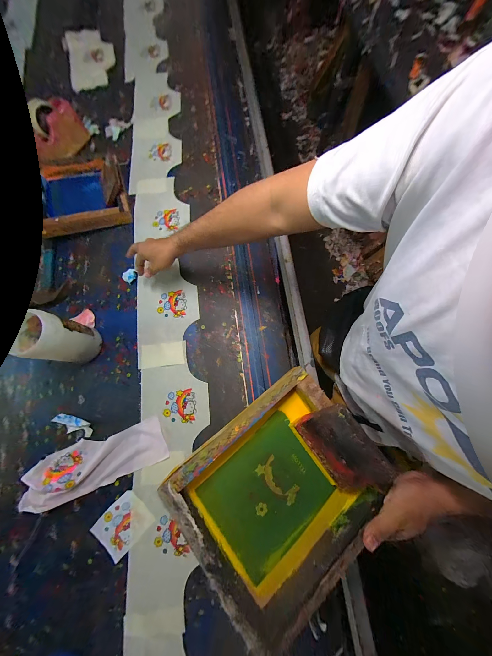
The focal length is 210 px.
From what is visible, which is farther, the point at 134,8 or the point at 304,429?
the point at 134,8

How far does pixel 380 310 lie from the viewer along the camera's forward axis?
0.888 ft

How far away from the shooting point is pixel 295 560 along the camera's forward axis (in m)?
0.322

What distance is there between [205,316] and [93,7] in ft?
4.148

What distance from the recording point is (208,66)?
2.534ft

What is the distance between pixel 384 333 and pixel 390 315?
0.033m

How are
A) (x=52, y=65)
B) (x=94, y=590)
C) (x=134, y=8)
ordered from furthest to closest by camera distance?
(x=52, y=65), (x=134, y=8), (x=94, y=590)

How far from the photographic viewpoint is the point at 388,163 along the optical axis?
20.0 centimetres

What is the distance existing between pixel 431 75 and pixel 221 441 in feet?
4.787

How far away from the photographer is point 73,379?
1.786 feet

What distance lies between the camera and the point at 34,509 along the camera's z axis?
458 mm

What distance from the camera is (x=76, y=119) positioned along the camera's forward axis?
2.118 feet

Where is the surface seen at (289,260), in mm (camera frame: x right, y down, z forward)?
(132, -205, 653)

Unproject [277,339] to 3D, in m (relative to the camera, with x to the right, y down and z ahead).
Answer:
(0.084, 0.031, 0.572)

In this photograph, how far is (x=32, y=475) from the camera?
478mm

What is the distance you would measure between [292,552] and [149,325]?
541mm

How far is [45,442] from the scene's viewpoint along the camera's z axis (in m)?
0.502

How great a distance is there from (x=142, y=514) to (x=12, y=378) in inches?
18.37

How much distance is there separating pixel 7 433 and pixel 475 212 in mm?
881

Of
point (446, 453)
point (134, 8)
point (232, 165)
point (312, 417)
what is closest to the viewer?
point (446, 453)

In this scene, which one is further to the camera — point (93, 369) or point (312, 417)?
point (93, 369)

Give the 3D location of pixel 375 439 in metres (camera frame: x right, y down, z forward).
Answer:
(0.342, 0.293, 0.563)
